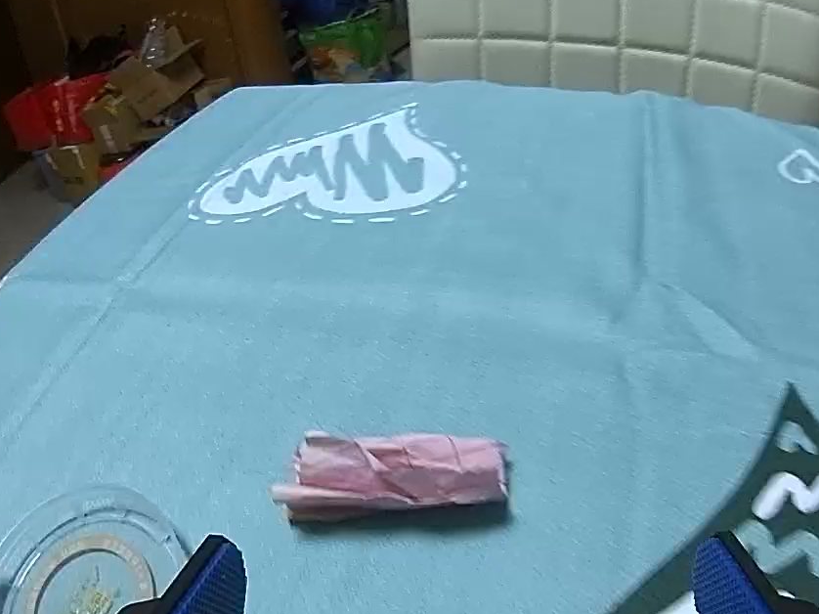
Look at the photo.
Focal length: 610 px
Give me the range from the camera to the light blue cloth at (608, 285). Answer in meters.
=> 0.245
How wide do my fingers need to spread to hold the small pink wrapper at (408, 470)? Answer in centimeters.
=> 2.1
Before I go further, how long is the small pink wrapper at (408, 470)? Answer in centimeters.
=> 6.0
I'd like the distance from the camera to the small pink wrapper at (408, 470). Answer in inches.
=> 6.4
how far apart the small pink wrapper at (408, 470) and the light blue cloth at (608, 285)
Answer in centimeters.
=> 12.9
